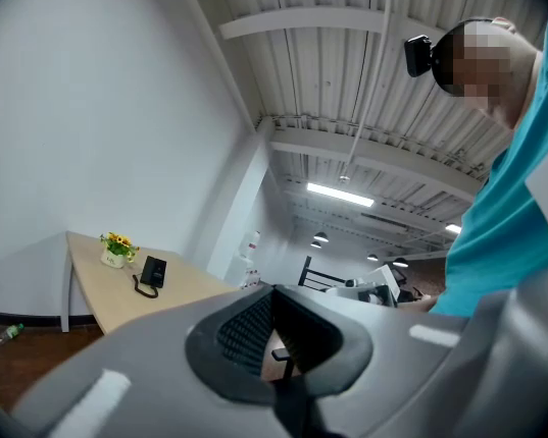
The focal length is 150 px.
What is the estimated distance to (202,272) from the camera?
113.1cm

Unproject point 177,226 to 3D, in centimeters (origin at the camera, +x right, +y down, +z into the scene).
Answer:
(-87.8, 7.6, 125.8)

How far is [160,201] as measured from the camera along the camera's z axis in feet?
3.406

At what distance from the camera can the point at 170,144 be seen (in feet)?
3.160

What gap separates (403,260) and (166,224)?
563.8 centimetres

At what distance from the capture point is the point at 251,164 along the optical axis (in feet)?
5.758

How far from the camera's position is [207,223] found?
1626 mm

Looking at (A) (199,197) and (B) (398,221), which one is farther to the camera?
(B) (398,221)

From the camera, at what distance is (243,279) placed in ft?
6.728

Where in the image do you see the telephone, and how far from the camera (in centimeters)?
(154, 272), 61.3 centimeters

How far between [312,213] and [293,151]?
283.5 cm

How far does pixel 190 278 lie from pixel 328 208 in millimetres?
3819

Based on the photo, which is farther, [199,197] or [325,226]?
[325,226]

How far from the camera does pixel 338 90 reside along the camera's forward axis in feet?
4.022

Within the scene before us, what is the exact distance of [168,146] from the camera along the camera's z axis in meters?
0.953

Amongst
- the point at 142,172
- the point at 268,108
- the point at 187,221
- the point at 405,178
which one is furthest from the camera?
the point at 405,178

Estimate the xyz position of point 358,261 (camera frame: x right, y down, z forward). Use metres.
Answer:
(2.635, 1.331, 4.434)

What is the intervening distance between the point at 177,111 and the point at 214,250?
1.321m
